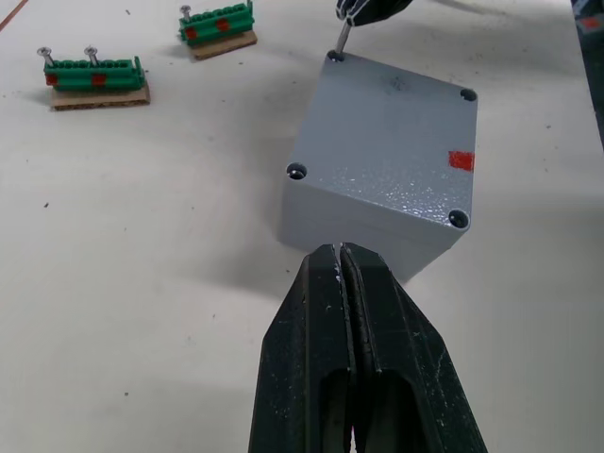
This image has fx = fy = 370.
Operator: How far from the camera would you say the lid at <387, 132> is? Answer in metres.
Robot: Maybe 0.146 metres.
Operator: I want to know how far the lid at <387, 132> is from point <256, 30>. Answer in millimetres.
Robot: ~150 millimetres
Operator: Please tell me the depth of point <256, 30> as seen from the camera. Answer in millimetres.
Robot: Depth: 246 millimetres.
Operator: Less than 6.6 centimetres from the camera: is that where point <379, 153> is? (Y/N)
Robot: N
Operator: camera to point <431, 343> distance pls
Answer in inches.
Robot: Its depth is about 2.5 inches.
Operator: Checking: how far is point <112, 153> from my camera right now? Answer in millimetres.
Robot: It's roughly 190 millimetres from the lens.
